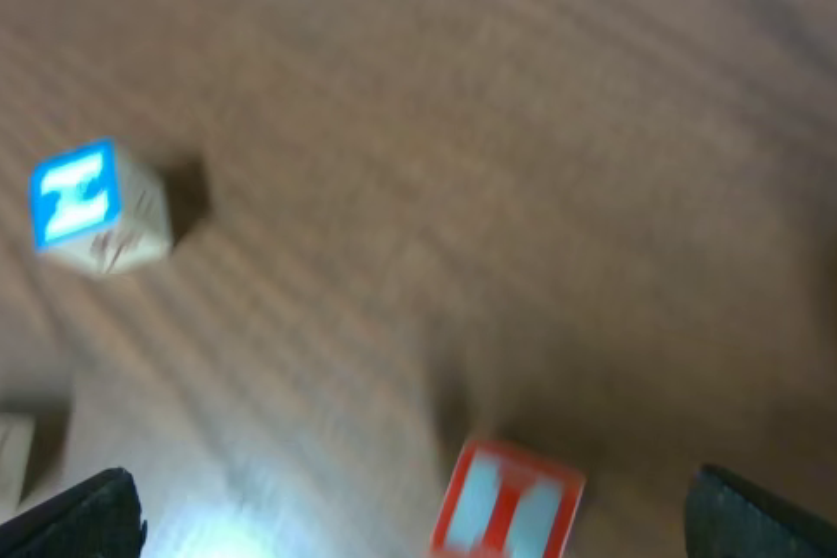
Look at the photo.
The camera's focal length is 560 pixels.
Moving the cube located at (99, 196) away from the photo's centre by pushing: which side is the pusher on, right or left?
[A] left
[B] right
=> B
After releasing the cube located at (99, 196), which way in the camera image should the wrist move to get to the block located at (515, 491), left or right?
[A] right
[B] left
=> A
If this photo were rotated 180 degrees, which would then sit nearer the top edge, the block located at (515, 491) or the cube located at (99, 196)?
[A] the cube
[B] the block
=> B
